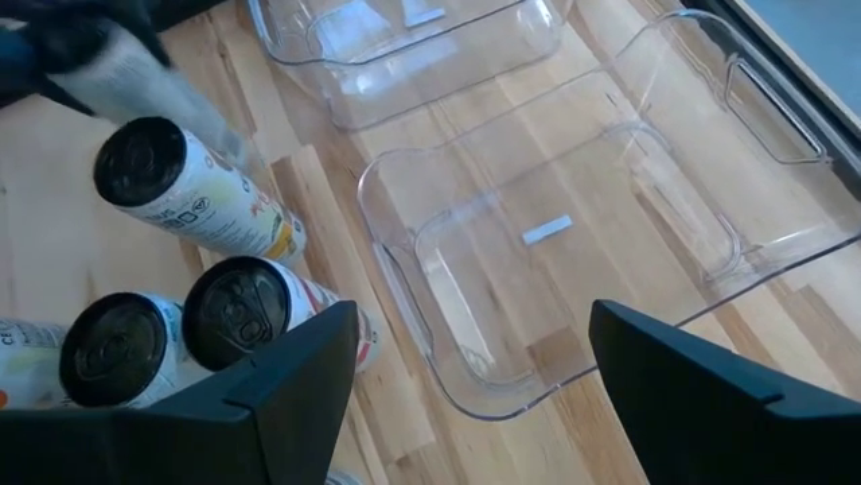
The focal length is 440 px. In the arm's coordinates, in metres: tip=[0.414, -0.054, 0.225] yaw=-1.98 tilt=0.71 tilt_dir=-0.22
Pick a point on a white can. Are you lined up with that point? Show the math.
White can: pixel (31, 341)
Spot straight below the gripper: (501, 368)
Offset right in the image ≈ -0.253 m
Offset up in the image ≈ 0.007 m
Image right, in the arm's axes = (cos(yaw), sin(yaw)) = (cos(-1.98), sin(-1.98)) = (-0.398, -0.917)
Image up, in the arm's axes = (-sin(yaw), cos(yaw)) = (0.917, -0.398)
Move = offset right × image right + offset up × image up = -0.253 × (-0.398, -0.917) + 0.007 × (0.917, -0.398) = (0.107, 0.229) m
New position = tip + move = (0.414, -0.054) + (0.107, 0.229) = (0.521, 0.175) m
Distance to move = √(0.107² + 0.229²) = 0.253 m
Lined up (within 0.02 m)? 0.253 ≥ 0.02, so no
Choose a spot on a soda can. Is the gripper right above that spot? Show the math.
Soda can: pixel (127, 365)
Spot straight below the gripper: (501, 368)
Offset right in the image ≈ -0.169 m
Offset up in the image ≈ -0.007 m
Image right, in the arm's axes = (cos(yaw), sin(yaw)) = (cos(-1.98), sin(-1.98)) = (-0.398, -0.917)
Image up, in the arm's axes = (-sin(yaw), cos(yaw)) = (0.917, -0.398)
Move = offset right × image right + offset up × image up = -0.169 × (-0.398, -0.917) + (-0.007) × (0.917, -0.398) = (0.061, 0.158) m
New position = tip + move = (0.414, -0.054) + (0.061, 0.158) = (0.475, 0.104) m
Distance to move = √(0.061² + 0.158²) = 0.169 m
Lined up (within 0.02 m)? 0.169 ≥ 0.02, so no
